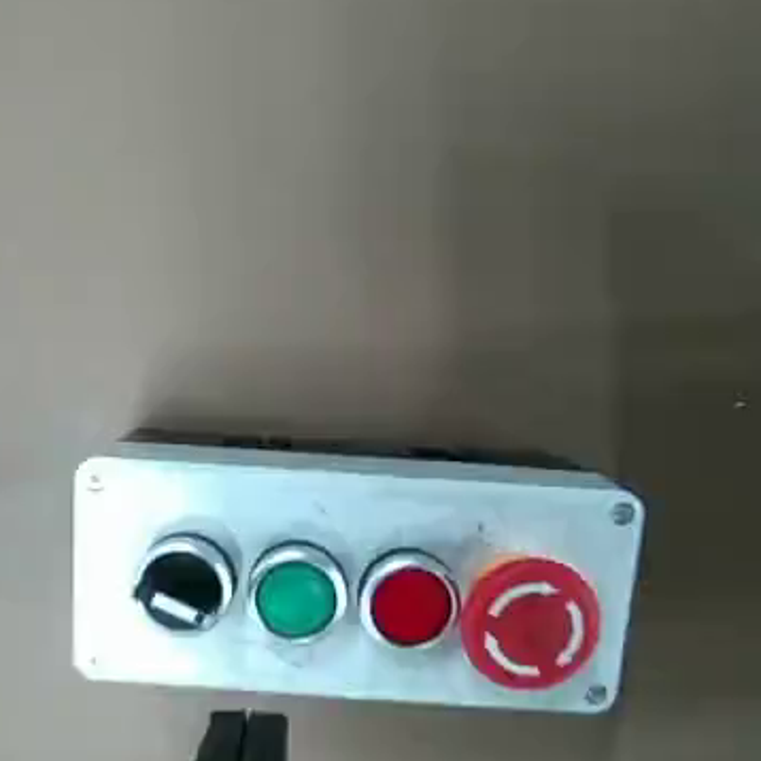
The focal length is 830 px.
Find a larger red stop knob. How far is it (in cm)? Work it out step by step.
Pixel: (530, 626)
Endpoints: (460, 622), (600, 622)
Size in pixels = 600 − 460 = 140 px
Actual size ≈ 3.9 cm
Depth = focal length × actual size ÷ size in pixels = 830 × 3.9 ÷ 140 = 23.1 cm
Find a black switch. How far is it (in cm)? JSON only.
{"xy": [181, 585], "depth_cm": 23.8}
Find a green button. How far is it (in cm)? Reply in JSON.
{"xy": [296, 598], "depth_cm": 23.9}
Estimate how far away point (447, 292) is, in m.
0.297
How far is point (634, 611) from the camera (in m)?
0.317
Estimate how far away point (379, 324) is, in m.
0.299
